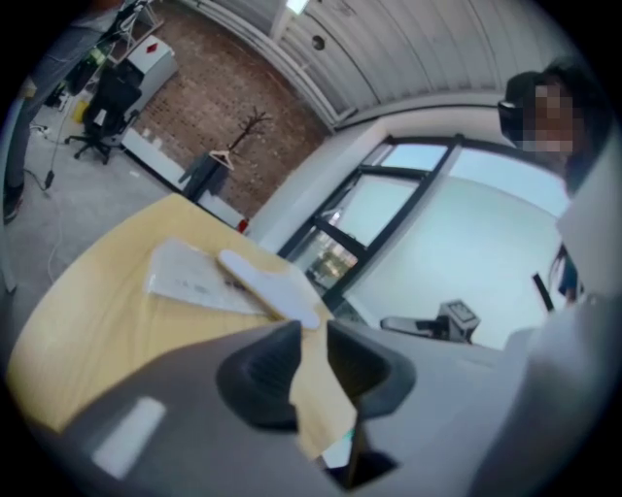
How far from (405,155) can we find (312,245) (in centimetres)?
157.4

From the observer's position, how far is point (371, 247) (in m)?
0.94

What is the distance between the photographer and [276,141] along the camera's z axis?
2.06 m

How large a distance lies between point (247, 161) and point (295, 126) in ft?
3.36

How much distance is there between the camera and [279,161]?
223.7cm

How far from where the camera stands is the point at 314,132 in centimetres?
221.7

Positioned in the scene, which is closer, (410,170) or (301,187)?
(410,170)

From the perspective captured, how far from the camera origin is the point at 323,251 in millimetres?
1600

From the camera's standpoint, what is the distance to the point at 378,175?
143.4 centimetres

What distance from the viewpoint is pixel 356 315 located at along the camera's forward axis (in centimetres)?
94.1

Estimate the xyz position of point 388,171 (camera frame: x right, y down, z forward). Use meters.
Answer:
(0.763, -0.781, 1.270)

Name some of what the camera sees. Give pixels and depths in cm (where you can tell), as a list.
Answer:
- slipper (267, 282)
- bag (190, 276): 19.0 cm

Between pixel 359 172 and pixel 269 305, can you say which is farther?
pixel 359 172

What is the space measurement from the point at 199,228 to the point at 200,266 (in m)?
0.17

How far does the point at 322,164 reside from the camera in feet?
5.49

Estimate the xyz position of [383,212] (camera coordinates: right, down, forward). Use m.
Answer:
(0.645, -0.335, 1.229)

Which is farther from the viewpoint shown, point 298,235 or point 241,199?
point 241,199

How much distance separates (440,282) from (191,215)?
1.17m
